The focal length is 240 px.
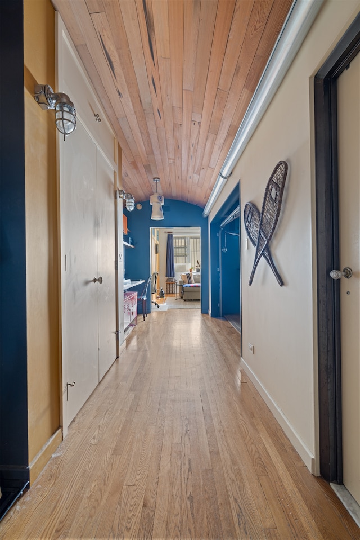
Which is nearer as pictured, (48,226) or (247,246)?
(48,226)

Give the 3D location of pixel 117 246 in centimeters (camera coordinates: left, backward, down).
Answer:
(77, -302, -30)

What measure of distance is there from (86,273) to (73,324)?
0.44 metres

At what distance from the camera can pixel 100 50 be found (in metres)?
1.83

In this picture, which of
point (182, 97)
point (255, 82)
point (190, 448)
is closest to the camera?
point (190, 448)

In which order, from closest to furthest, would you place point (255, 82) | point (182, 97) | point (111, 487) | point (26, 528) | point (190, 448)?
point (26, 528) < point (111, 487) < point (190, 448) < point (255, 82) < point (182, 97)

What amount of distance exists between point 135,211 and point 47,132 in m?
4.68

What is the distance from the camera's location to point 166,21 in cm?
161

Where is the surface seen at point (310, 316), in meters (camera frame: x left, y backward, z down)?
(-0.68, -1.26, 0.24)

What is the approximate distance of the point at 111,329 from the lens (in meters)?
2.72

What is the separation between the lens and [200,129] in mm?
2799

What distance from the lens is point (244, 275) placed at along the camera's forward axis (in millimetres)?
2600

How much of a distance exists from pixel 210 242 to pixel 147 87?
139 inches

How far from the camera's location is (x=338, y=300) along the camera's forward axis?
1.18 m

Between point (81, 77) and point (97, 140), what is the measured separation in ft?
1.49

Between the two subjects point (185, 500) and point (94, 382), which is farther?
point (94, 382)

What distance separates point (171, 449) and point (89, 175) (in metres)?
2.08

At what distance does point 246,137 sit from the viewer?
2199 mm

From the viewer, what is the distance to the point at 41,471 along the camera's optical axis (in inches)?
49.7

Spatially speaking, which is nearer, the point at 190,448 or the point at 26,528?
the point at 26,528

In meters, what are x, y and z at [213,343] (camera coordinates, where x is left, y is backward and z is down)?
(-0.47, -3.43, 1.04)

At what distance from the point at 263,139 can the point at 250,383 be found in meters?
2.08

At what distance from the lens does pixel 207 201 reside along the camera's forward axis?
189 inches
